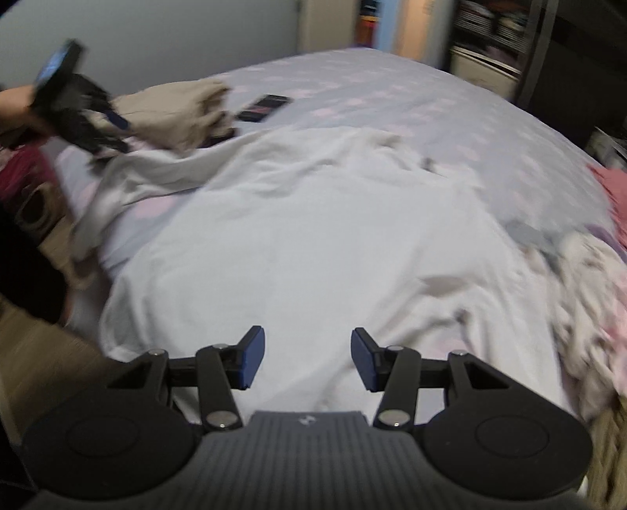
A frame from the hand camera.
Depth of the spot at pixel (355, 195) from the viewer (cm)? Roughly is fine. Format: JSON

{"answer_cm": 44}

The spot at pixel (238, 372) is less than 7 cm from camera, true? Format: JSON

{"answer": false}

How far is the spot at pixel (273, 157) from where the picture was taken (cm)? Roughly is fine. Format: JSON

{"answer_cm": 49}

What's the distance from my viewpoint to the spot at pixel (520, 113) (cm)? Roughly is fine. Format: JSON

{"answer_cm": 97}

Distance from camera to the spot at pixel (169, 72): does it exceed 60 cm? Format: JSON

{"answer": true}

